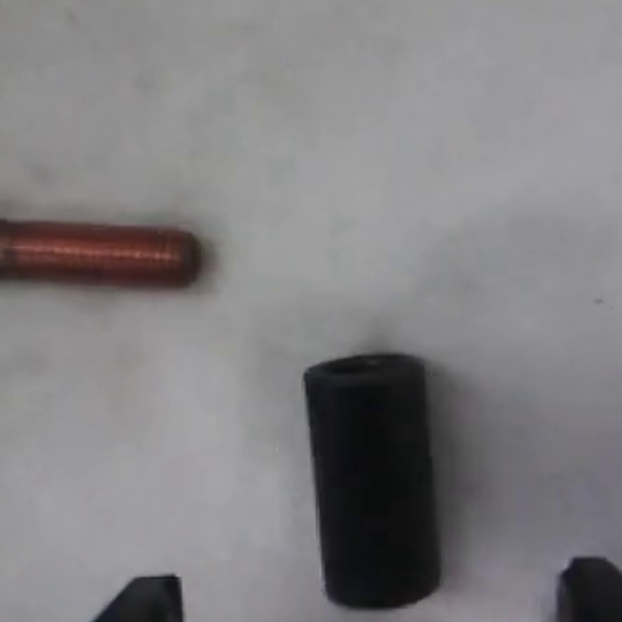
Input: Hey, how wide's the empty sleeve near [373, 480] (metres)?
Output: 0.017 m.
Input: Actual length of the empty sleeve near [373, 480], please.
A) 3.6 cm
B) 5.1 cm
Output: A
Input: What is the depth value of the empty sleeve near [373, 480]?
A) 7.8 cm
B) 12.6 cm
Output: B
